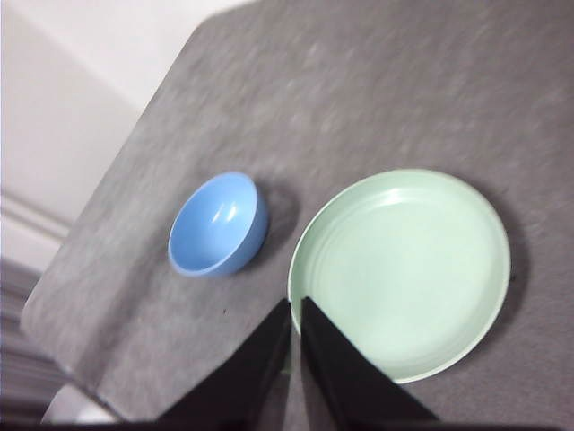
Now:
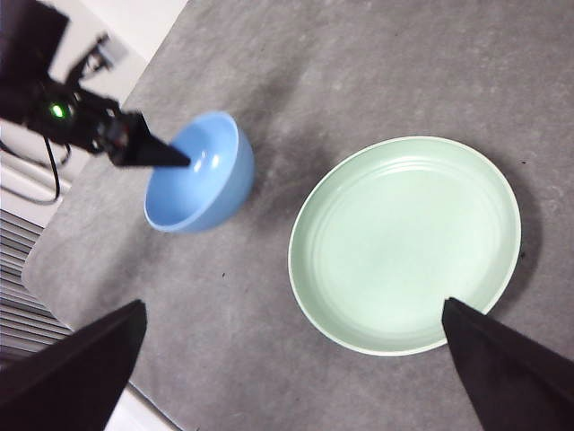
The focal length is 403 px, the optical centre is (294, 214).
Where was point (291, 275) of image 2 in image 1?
[292, 307]
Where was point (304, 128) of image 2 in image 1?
[297, 167]
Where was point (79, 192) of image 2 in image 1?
[78, 235]
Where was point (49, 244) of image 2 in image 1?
[49, 288]
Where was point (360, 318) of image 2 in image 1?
[361, 347]
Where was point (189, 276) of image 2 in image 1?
[190, 314]
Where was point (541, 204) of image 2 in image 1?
[526, 228]
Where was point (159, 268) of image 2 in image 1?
[159, 308]
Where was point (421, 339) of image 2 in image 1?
[420, 364]
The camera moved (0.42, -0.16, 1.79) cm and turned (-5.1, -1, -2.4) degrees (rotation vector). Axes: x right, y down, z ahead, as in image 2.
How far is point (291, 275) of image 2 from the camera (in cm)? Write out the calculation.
Match in image 1: (292, 307)
Lens distortion: small
Without the rotation = (292, 307) rotated by (5.1, 1, 2.4) degrees = (296, 270)
Shift in x = 296 - 291 = 5 px, too small to triangulate
Estimated depth ~ 37.5 cm
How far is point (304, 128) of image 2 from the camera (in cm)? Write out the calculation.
Match in image 1: (297, 167)
Lens distortion: small
Without the rotation = (297, 167) rotated by (5.1, 1, 2.4) degrees = (307, 130)
Shift in x = 307 - 304 = 3 px, too small to triangulate
Estimated depth ~ 49.8 cm
